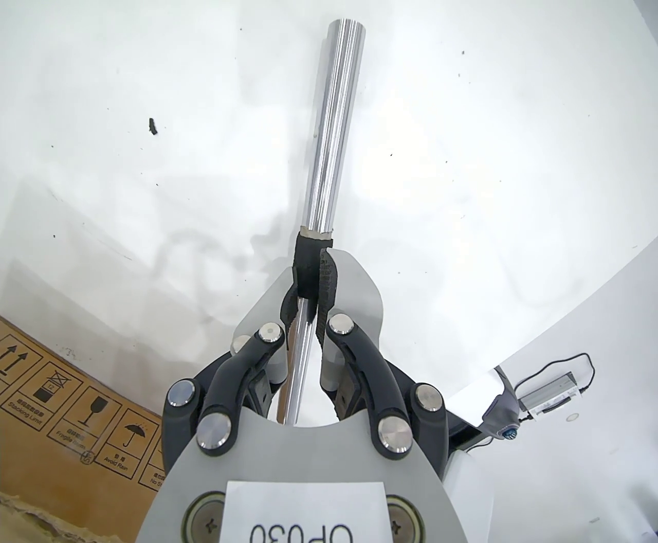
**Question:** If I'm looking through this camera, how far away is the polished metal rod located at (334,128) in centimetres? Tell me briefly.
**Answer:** 11.2 centimeters from the camera.

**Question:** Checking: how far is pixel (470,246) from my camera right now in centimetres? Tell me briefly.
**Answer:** Roughly 14.8 centimeters from the viewpoint.

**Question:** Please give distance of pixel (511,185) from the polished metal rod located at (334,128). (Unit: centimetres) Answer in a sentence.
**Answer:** That's roughly 10.5 centimeters.

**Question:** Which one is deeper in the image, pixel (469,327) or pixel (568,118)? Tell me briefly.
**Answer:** Looks like pixel (469,327).

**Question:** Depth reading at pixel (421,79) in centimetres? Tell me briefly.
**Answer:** Estimated at 11.3 centimeters.

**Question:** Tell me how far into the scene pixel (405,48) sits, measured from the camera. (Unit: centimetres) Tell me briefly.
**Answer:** Around 10.8 centimeters.

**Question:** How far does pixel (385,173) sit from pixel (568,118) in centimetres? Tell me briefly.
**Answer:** Somewhere around 10.3 centimeters.

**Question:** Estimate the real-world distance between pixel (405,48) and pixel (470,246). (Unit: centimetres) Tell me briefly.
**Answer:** Somewhere around 11.1 centimeters.

